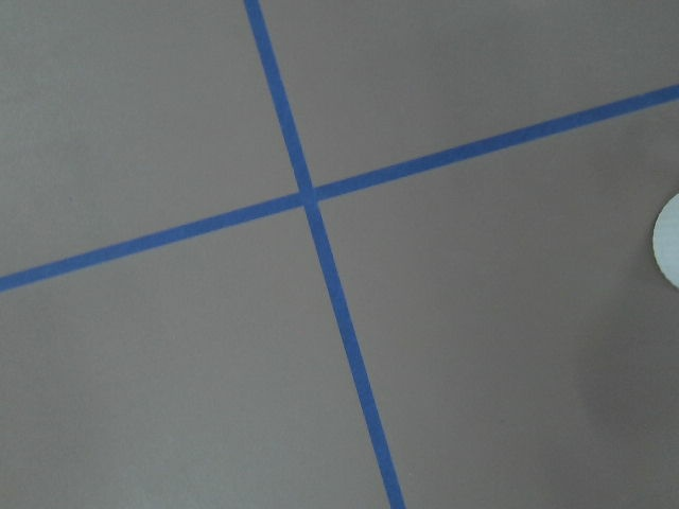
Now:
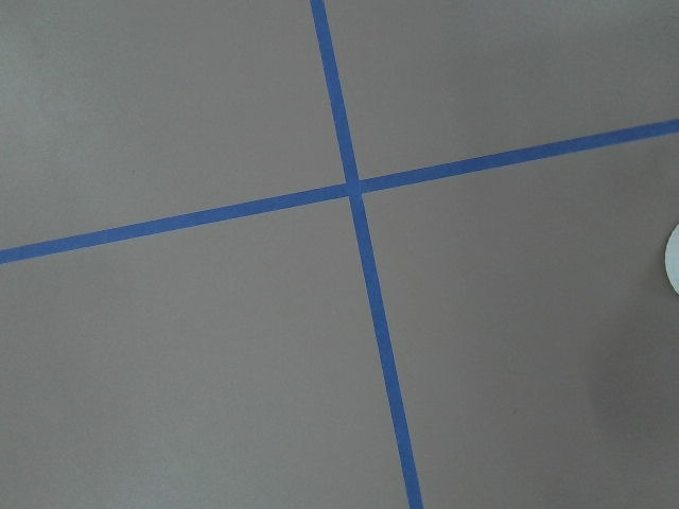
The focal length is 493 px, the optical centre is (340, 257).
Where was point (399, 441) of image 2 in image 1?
[379, 463]
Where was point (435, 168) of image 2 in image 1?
[394, 167]
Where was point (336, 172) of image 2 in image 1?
[288, 181]
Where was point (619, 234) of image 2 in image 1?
[600, 222]
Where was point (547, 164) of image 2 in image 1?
[517, 152]
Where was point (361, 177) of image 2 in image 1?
[315, 184]
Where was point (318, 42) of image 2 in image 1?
[256, 41]
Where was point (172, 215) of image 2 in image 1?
[116, 243]
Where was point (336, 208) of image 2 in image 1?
[291, 219]
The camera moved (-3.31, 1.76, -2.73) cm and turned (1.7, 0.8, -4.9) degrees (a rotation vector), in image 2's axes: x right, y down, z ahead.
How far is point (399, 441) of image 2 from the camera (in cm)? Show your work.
Same point in image 1: (379, 463)
Lens distortion: small
Without the rotation = (379, 463) rotated by (-1.7, -0.8, 4.9) degrees = (354, 483)
Shift in x = 354 - 399 = -45 px
Pixels from centre = 354 - 340 = 14 px
Depth = (focal length * move right - pixels from centre * move ahead) / shift = (493 * (-3.31) - 14 * (-2.73)) / (-45) = (-1631.83 - (-38.22)) / (-45) = -1593.61 / (-45) = 35.4 cm
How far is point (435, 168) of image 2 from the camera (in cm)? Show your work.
Same point in image 1: (394, 167)
Lens distortion: small
Without the rotation = (394, 167) rotated by (-1.7, -0.8, 4.9) degrees = (394, 187)
Shift in x = 394 - 435 = -41 px
Pixels from centre = 394 - 340 = 54 px
Depth = (focal length * move right - pixels from centre * move ahead) / shift = (493 * (-3.31) - 54 * (-2.73)) / (-41) = (-1631.83 - (-147.42)) / (-41) = -1484.41 / (-41) = 36.2 cm
